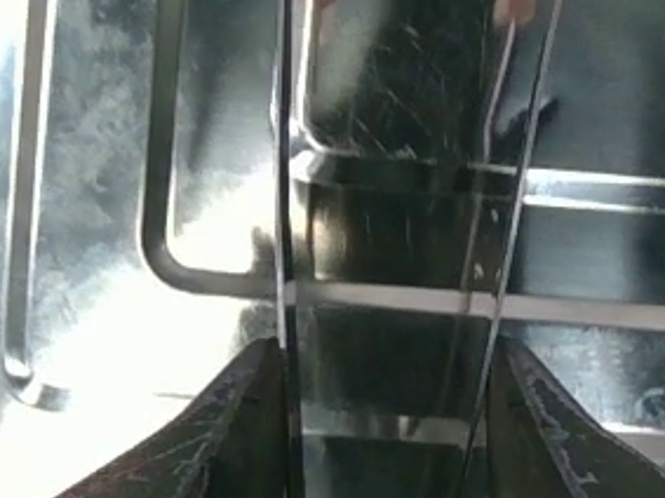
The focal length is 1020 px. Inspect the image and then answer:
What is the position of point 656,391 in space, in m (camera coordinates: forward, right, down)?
(0.176, 0.058, 0.025)

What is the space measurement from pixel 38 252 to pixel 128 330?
0.020m

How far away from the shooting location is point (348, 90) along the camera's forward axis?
176 mm

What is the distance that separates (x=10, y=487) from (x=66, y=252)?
42 millimetres

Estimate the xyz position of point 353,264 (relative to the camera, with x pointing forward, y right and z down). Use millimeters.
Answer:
(177, 4, 3)

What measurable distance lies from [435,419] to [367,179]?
0.141 feet

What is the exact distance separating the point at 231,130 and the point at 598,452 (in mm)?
97

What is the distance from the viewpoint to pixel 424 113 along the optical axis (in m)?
0.175

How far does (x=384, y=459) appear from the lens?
6.75 inches

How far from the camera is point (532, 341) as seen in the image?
6.96 inches

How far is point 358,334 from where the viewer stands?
176 mm

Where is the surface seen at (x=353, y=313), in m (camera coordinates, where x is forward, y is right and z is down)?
(0.177, 0.004, 0.011)

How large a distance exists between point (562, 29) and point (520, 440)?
9.2cm

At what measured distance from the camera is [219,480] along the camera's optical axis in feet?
0.320

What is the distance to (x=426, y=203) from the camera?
0.176 meters

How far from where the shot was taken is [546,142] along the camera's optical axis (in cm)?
17.5

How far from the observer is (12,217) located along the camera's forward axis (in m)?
0.180

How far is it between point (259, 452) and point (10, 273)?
0.089 metres
